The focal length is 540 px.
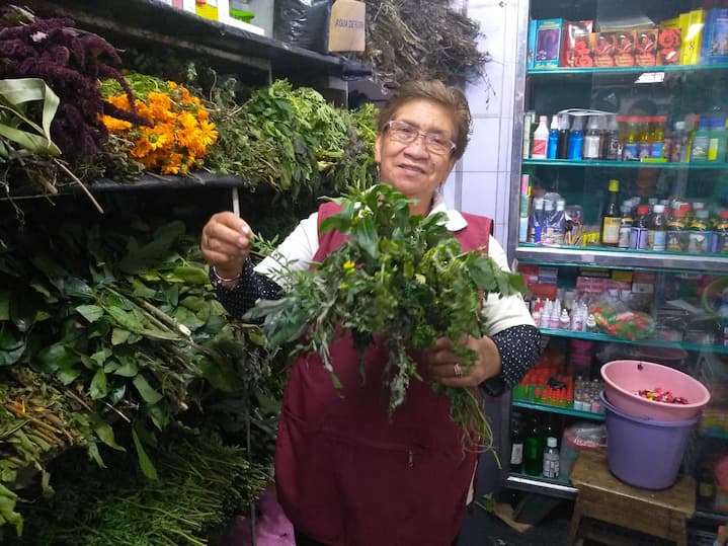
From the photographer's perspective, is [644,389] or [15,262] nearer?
[15,262]

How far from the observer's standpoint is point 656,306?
269 cm

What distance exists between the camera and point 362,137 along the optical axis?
236cm

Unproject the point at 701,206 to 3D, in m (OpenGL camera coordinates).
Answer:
(1.55, 0.31, -2.51)

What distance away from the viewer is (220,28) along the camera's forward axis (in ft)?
4.86

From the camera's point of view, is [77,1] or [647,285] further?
[647,285]

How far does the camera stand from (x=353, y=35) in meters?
2.14

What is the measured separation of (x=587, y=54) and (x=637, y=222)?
838mm

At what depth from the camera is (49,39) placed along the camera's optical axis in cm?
97

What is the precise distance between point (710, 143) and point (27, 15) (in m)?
2.59

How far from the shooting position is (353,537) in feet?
4.42

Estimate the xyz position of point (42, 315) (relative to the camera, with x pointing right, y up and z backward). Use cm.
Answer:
(-67, -9, -112)

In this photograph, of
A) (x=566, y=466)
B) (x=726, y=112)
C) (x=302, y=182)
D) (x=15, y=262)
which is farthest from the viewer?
(x=566, y=466)

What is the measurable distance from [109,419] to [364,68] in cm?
171

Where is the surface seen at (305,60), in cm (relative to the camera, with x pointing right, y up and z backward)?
(-23, 83, -212)

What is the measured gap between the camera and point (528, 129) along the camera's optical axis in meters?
2.66

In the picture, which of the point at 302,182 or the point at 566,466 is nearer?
the point at 302,182

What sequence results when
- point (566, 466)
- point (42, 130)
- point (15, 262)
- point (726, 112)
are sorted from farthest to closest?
point (566, 466) > point (726, 112) > point (15, 262) > point (42, 130)

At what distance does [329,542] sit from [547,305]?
1849 millimetres

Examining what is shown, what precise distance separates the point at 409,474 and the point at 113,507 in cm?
72

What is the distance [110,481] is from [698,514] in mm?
2486

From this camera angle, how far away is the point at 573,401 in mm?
2816

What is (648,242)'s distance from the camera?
2.58 metres
